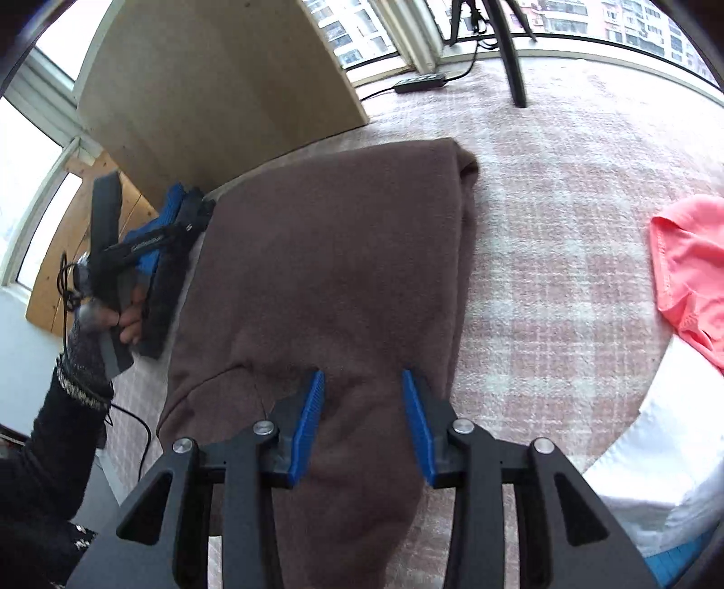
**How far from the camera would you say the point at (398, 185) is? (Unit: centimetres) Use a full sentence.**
The point at (398, 185) lies at roughly 15.5 cm from the camera.

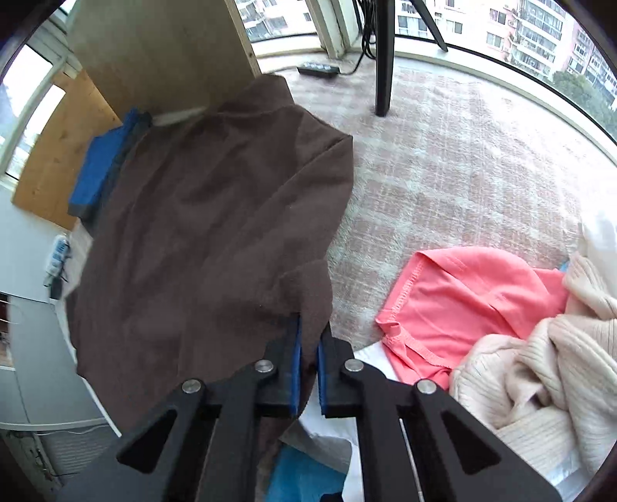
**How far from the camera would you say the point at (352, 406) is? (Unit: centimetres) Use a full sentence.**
The point at (352, 406) lies at roughly 6.8 cm from the camera.

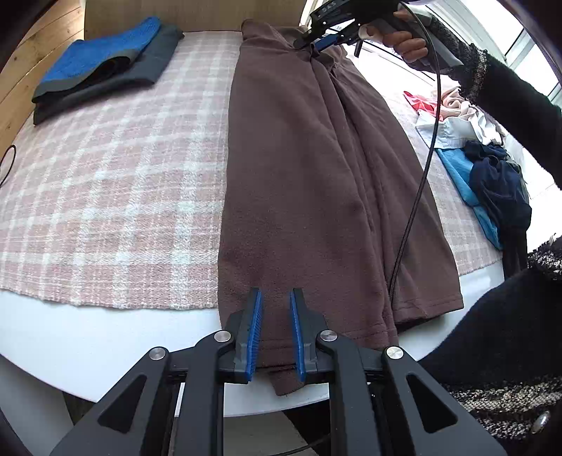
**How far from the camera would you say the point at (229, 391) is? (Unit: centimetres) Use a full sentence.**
The point at (229, 391) lies at roughly 11.0 cm from the camera.

